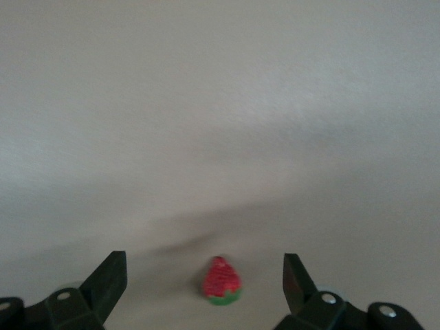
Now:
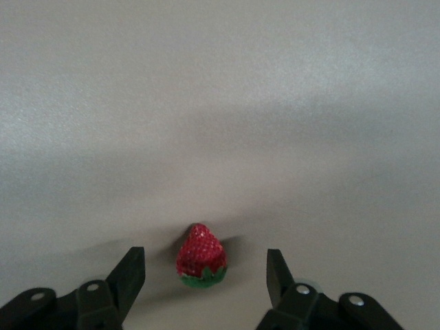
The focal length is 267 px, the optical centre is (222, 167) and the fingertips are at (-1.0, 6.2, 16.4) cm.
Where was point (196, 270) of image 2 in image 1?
[219, 292]
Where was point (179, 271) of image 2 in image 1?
[205, 293]
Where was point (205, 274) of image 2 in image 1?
[226, 294]
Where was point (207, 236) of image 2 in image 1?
[226, 266]
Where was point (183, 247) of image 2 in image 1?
[207, 275]
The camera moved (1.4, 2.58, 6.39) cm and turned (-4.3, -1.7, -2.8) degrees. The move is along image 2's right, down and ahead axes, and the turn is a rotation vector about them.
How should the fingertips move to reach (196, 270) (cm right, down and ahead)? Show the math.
Same point in image 1: (219, 292)
Lens distortion: small
Corrected for the turn = (219, 292) rotated by (4.3, 1.7, 2.8) degrees = (221, 268)
Disparity in x = 221 - 196 = 25 px
Pixels from centre = 221 - 222 = -1 px
Depth = (focal length * move right - pixels from centre * move ahead) / disparity = (267 * 1.4 - (-1) * 6.39) / 25 = (373.8 - (-6.39)) / 25 = 380.19 / 25 = 15.2 cm
Right of the camera = (x - centre x) * depth / focal length = (196 - 222) * 15.2 / 267 = -1.5 cm
Down from the camera = (y - centre y) * depth / focal length = (270 - 167) * 15.2 / 267 = 5.9 cm
From the fingertips = (right, down, depth) - fingertips = (-1.5, 5.9, 15.2) - (-1.0, 6.2, 16.4) = (-0.5, -0.3, -1.2) cm
Between the fingers? yes
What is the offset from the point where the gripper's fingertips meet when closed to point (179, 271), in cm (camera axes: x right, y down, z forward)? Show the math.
Same point in image 1: (205, 293)
Lens distortion: small
Corrected for the turn = (205, 293) rotated by (4.3, 1.7, 2.8) degrees = (208, 268)
Disparity in x = 208 - 179 = 29 px
Pixels from centre = 208 - 222 = -14 px
Depth = (focal length * move right - pixels from centre * move ahead) / disparity = (267 * 1.4 - (-14) * 6.39) / 29 = (373.8 - (-89.46)) / 29 = 463.26 / 29 = 16.0 cm
Right of the camera = (x - centre x) * depth / focal length = (179 - 222) * 16.0 / 267 = -2.6 cm
Down from the camera = (y - centre y) * depth / focal length = (271 - 167) * 16.0 / 267 = 6.2 cm
From the fingertips = (right, down, depth) - fingertips = (-2.6, 6.2, 16.0) - (-1.0, 6.2, 16.4) = (-1.6, 0.0, -0.4) cm
Between the fingers? yes
